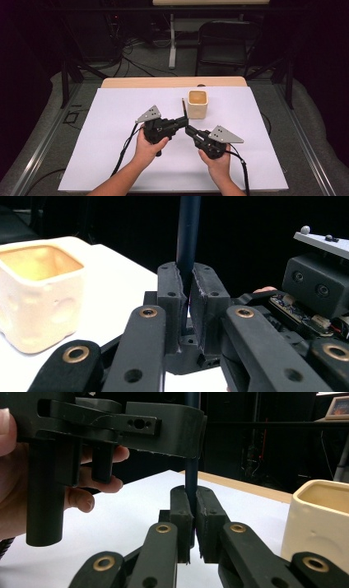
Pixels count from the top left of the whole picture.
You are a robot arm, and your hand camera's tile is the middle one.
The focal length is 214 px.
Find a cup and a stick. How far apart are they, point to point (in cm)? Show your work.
Cup: pixel (36, 296), depth ≈ 20.7 cm
Stick: pixel (190, 222), depth ≈ 9.9 cm
Difference across the image ≈ 14.7 cm
Depth difference = 20.7 - 9.9 = 10.8 cm
Distance = √(difference across the image² + depth difference²) = √(14.7² + 10.8²) = 18.2 cm
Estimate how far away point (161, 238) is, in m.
0.966
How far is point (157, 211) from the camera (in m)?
0.954
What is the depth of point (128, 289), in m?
0.440
